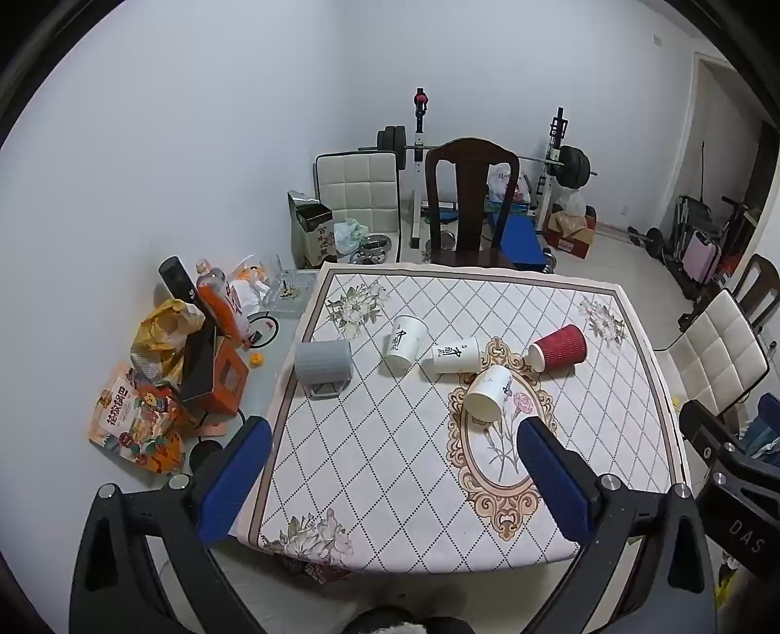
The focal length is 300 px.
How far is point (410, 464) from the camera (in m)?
0.47
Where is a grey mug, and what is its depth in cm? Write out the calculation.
Position in the image: (322, 362)
Opposite edges: (295, 371), (352, 367)
Apparent size = √((352 - 295)² + (371 - 367)²) = 57 px
True size ≈ 10.5 cm
Distance from the camera = focal length · true size / apparent size = 300 · 10.5 / 57 = 55.3 cm
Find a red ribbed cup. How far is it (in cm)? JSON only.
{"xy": [560, 347], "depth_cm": 52.3}
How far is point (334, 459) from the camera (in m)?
0.48
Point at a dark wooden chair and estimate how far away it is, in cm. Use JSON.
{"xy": [468, 199], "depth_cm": 120.4}
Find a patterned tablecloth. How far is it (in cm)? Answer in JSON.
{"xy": [390, 463], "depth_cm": 47.2}
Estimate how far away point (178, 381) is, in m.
0.47
